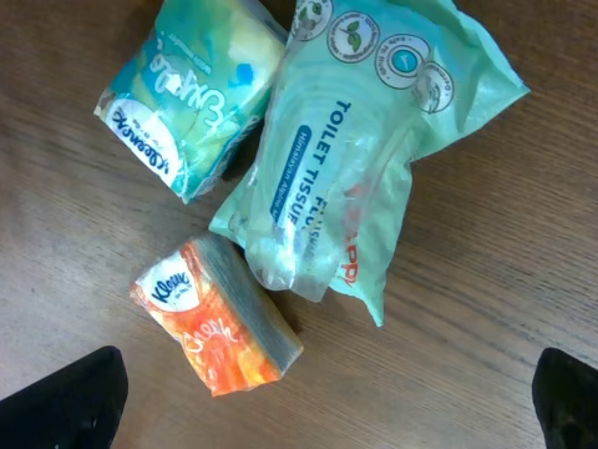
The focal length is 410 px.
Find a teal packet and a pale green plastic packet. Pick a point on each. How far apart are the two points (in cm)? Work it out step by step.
Teal packet: pixel (182, 104), depth ≈ 14.2 cm
Pale green plastic packet: pixel (398, 79), depth ≈ 10.7 cm
Difference in the image plane ≈ 6.9 cm
Depth difference = 14.2 − 10.7 = 3.5 cm
Total distance = √(difference in the image plane² + depth difference²) = √(6.9² + 3.5²) = 7.7 cm
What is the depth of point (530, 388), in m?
0.178
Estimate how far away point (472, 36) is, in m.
0.106
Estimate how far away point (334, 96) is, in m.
0.112
